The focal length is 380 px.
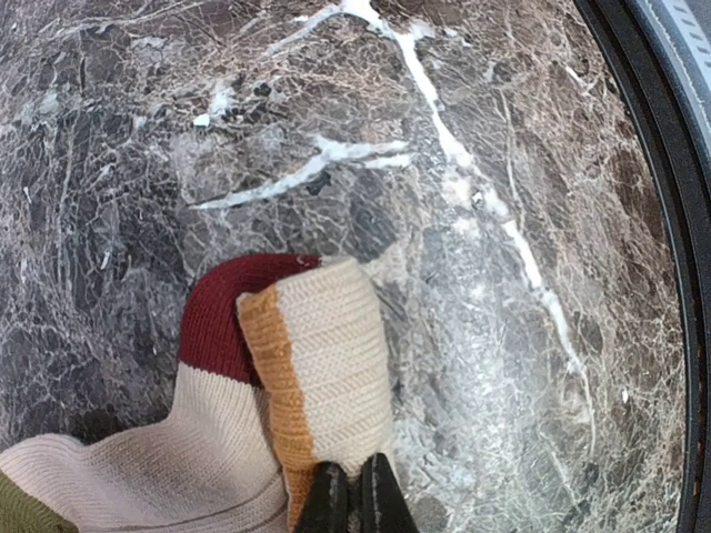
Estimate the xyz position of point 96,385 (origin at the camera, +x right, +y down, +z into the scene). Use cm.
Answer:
(-8.4, 3.9, 10.5)

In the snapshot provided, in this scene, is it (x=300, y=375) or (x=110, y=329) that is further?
(x=110, y=329)

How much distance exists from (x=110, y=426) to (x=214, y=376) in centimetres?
5.1

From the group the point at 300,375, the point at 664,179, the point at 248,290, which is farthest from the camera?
the point at 664,179

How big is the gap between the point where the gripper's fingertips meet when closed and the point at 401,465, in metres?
0.023

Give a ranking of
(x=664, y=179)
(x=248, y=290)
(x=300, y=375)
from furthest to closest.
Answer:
(x=664, y=179), (x=248, y=290), (x=300, y=375)

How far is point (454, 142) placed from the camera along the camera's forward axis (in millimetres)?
120

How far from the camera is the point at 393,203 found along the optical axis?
11.7 cm

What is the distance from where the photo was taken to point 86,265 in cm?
10.9

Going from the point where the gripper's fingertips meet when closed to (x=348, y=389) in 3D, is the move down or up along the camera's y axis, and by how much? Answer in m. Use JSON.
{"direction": "up", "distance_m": 0.027}

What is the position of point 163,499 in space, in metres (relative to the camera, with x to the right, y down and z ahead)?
(-0.055, 0.070, 0.092)

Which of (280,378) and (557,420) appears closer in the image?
(280,378)

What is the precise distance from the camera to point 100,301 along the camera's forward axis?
10.8 cm

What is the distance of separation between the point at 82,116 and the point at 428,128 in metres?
0.129

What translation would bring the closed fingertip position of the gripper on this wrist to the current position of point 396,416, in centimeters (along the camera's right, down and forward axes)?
(1.3, -0.9, 1.8)

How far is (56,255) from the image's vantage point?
0.108m

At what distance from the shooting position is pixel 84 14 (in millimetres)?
119

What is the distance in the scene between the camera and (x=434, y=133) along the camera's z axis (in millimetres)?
120

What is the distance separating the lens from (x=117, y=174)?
0.113 metres

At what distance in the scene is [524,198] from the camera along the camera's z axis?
12.0cm

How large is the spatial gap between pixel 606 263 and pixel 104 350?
0.587ft

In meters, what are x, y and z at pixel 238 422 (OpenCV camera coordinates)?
(-0.029, 0.041, 0.094)

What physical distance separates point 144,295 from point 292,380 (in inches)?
2.41

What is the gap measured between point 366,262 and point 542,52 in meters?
0.118

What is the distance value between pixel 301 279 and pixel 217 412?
0.046 metres

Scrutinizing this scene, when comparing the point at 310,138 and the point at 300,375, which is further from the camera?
the point at 310,138

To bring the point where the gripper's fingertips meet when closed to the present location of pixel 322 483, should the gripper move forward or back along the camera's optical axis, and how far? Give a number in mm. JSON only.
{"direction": "back", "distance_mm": 17}
